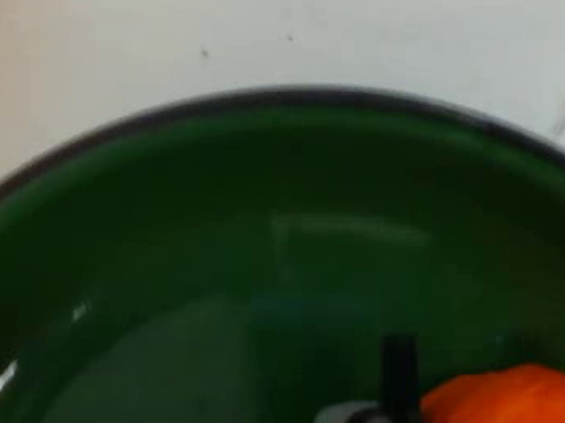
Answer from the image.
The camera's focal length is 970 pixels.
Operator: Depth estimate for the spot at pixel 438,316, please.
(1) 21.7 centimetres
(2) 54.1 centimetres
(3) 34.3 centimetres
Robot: (1)
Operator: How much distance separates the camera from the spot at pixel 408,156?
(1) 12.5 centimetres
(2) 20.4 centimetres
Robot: (2)
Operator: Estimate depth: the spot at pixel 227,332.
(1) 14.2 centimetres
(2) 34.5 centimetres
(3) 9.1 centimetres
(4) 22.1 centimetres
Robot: (4)
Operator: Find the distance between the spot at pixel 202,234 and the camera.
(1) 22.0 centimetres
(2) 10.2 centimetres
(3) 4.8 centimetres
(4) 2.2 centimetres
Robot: (1)
